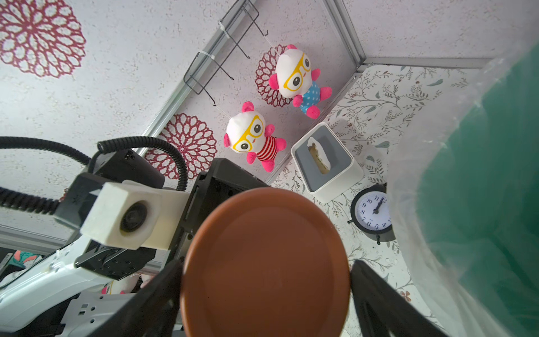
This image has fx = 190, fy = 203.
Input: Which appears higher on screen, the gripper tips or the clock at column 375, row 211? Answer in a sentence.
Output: In the shot, the clock at column 375, row 211 appears higher than the gripper tips.
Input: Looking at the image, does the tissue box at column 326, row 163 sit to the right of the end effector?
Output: yep
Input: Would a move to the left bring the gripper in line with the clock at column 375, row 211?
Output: nope
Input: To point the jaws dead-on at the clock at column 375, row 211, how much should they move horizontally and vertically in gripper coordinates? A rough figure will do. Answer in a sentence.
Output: It's 0.20 m to the right and 0.14 m down in the gripper's frame.
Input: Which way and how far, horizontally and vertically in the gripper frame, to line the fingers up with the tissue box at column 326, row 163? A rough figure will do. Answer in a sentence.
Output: It's 0.14 m to the right and 0.11 m down in the gripper's frame.
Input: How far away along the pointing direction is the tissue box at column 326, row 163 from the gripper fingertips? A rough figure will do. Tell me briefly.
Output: 0.35 m from the fingertips.
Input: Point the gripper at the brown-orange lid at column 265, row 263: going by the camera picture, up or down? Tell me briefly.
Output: Move the hand up.
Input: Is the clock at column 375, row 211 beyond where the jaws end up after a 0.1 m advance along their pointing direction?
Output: yep
